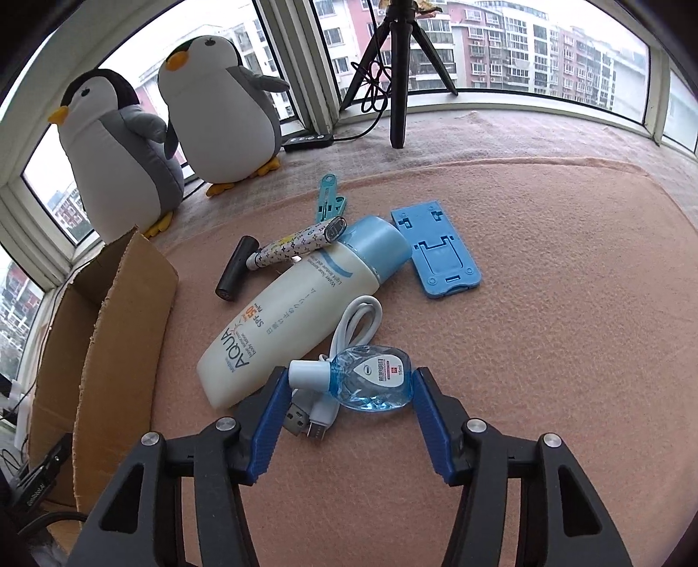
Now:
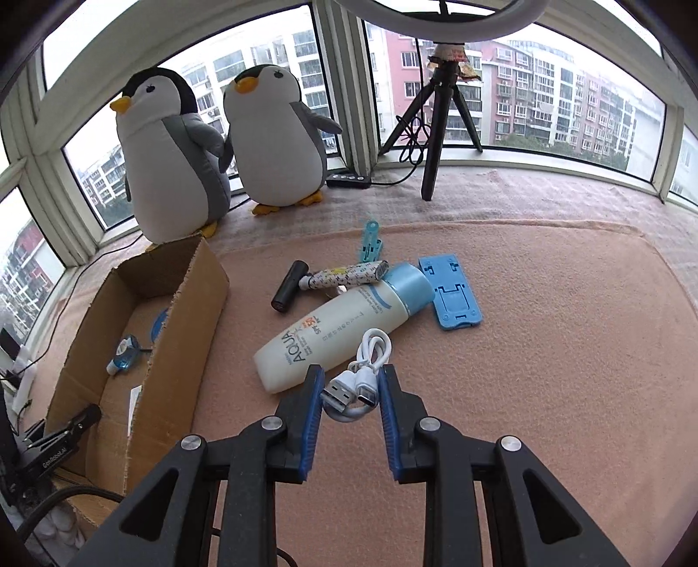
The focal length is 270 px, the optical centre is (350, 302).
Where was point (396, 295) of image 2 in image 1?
[358, 259]
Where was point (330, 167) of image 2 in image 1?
[286, 131]
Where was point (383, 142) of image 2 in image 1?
[343, 96]
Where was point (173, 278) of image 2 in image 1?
hidden
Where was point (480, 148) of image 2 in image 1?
[455, 92]
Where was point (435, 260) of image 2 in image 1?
[412, 211]
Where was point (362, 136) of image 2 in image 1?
[316, 91]
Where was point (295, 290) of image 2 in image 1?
[243, 272]
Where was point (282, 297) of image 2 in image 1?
[227, 283]
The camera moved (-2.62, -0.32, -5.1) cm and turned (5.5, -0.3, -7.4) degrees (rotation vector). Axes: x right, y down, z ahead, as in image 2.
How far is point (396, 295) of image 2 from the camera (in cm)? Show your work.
In image 1: (358, 259)
Lens distortion: small
Corrected for the turn = (358, 259) rotated by (-5.5, 0.3, 7.4) degrees = (363, 287)
Disparity in x = 363 - 396 = -33 px
Pixels from centre = 363 - 350 = 13 px
Depth = (focal length * move right - pixels from centre * move ahead) / disparity = (270 * (-2.62) - 13 * (-5.1)) / (-33) = (-707.4 - (-66.3)) / (-33) = -641.1 / (-33) = 19.4 cm
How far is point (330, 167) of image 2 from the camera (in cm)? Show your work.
In image 1: (286, 131)
Lens distortion: too large to triangulate
Depth: about 40.7 cm
